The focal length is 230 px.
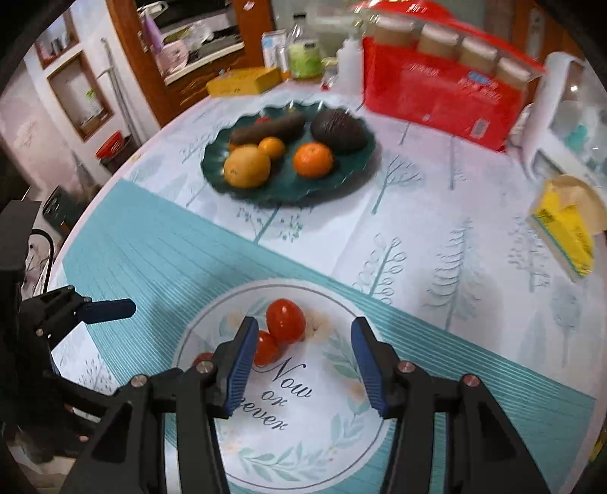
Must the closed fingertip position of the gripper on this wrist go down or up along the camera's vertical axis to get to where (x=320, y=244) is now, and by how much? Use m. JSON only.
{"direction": "up", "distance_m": 0.053}

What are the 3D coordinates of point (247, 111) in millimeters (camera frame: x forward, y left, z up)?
(398, 118, 310)

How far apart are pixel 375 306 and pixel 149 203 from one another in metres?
0.349

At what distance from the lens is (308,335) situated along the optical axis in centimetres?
19.1

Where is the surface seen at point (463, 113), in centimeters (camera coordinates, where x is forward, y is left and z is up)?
(25.5, -26.1, 24.3)

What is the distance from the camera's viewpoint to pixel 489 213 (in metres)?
0.228

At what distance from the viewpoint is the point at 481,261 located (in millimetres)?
201

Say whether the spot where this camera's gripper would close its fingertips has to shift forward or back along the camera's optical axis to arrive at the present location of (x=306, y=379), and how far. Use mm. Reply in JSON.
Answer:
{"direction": "forward", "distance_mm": 44}

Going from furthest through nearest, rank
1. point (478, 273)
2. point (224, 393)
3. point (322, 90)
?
point (322, 90)
point (478, 273)
point (224, 393)

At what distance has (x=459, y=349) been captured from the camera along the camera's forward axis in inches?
6.53

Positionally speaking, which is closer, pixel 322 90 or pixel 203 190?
pixel 203 190

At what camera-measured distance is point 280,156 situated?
0.277m

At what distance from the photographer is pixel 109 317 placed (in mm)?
143

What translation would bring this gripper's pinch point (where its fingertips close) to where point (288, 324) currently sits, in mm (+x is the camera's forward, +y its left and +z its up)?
(40, 13, -11)

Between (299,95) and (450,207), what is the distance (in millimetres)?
390

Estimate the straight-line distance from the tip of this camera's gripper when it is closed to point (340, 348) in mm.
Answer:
71

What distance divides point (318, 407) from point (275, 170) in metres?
0.269

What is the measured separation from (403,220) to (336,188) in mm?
87

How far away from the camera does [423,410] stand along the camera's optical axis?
5.6 centimetres

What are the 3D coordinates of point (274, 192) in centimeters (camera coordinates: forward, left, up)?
(25.9, 3.5, 8.0)

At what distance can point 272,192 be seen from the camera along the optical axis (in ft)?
0.850

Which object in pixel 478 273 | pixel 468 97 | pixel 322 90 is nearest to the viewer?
pixel 478 273

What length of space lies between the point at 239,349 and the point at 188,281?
167 millimetres

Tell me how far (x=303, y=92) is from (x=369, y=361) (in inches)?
21.19

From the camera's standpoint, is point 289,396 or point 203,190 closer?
point 289,396

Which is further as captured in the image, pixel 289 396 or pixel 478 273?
pixel 478 273

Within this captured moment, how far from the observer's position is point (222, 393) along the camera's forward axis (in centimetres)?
7.0
